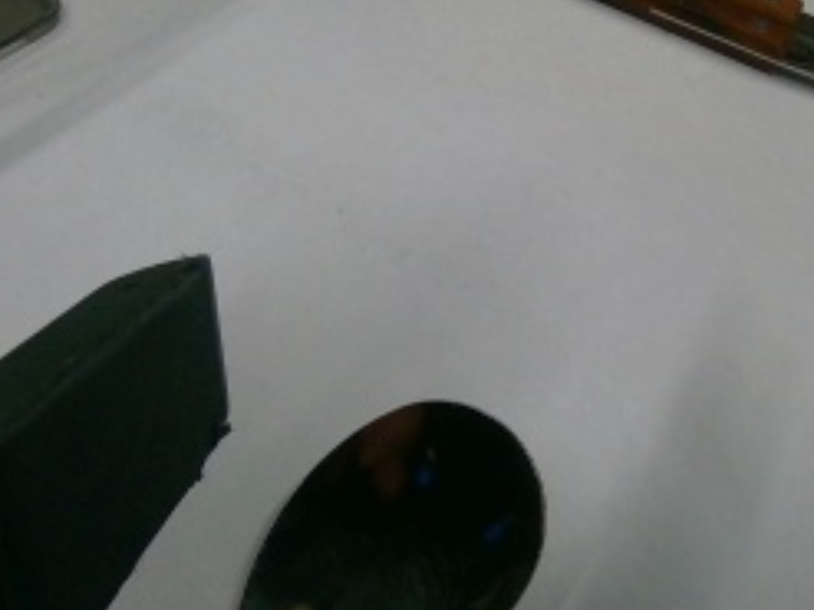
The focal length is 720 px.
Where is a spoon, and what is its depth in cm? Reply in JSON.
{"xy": [397, 532], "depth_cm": 10.5}
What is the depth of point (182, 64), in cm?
18.3
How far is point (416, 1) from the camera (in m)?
0.211
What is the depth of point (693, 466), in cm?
13.3
